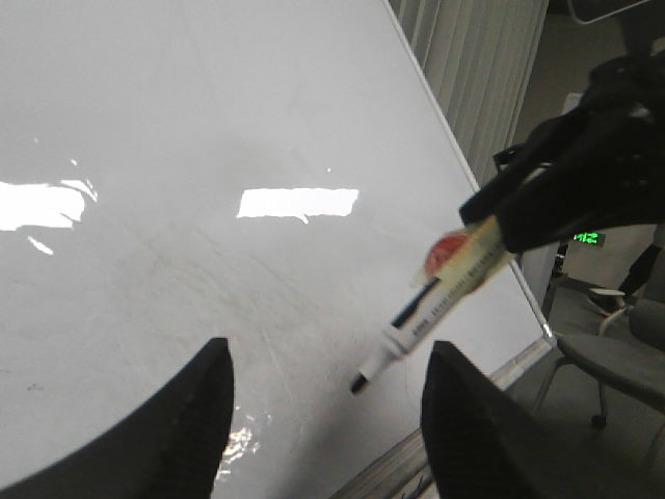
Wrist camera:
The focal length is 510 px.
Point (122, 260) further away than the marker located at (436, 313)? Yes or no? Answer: Yes
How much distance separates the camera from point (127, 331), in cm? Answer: 22.9 cm
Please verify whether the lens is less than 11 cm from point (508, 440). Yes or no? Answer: Yes
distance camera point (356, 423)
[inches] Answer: 12.5 in
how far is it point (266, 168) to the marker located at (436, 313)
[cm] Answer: 19.3 cm
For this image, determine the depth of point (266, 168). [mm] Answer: 362 mm
